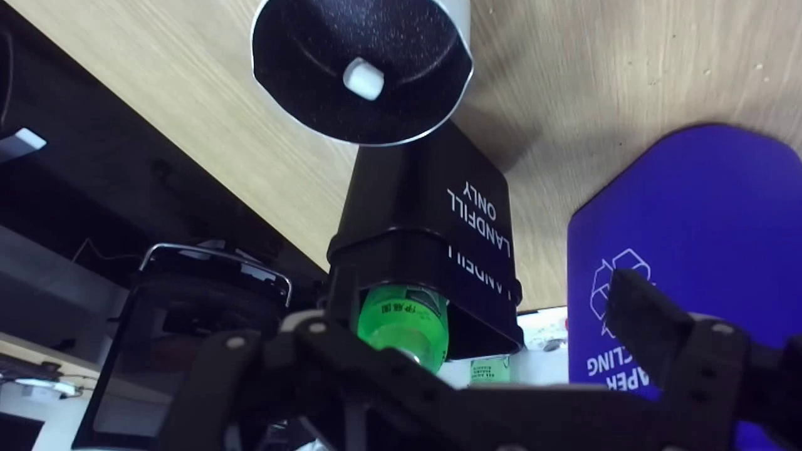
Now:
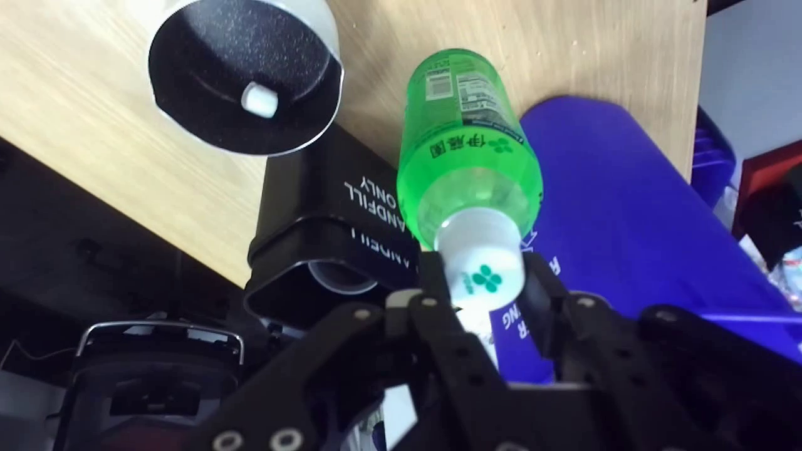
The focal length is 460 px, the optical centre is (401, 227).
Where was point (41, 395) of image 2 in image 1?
[105, 294]
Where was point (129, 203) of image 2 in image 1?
[207, 158]
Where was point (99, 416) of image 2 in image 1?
[154, 326]
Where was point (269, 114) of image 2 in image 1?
[372, 96]
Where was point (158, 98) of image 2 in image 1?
[257, 67]
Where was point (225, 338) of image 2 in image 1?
[274, 278]
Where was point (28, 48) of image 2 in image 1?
out of view
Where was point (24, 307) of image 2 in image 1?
[99, 211]
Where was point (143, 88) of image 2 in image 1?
[242, 48]
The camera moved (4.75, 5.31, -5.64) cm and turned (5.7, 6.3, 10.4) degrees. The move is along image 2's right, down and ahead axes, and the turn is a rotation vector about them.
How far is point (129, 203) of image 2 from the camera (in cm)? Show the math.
Same point in image 1: (207, 158)
Lens distortion: small
Without the rotation = (207, 158) rotated by (-5.7, -6.3, -10.4) degrees = (140, 244)
Parallax in y = 244 - 203 = 41 px
Pixels from centre = 244 - 227 = 17 px
Depth = (focal length × move down - pixels from centre × move ahead) / parallax = (460 × 5.31 - 17 × (-5.64)) / 41 = (2442.6 - (-95.88)) / 41 = 2538.48 / 41 = 61.9 cm
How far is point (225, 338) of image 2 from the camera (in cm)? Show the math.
Same point in image 1: (274, 278)
Lens distortion: small
Without the rotation = (274, 278) rotated by (-5.7, -6.3, -10.4) degrees = (231, 356)
Parallax in y = 356 - 338 = 18 px
Pixels from centre = 356 - 227 = 129 px
Depth = (focal length × move down - pixels from centre × move ahead) / parallax = (460 × 5.31 - 129 × (-5.64)) / 18 = (2442.6 - (-727.56)) / 18 = 3170.16 / 18 = 176.1 cm
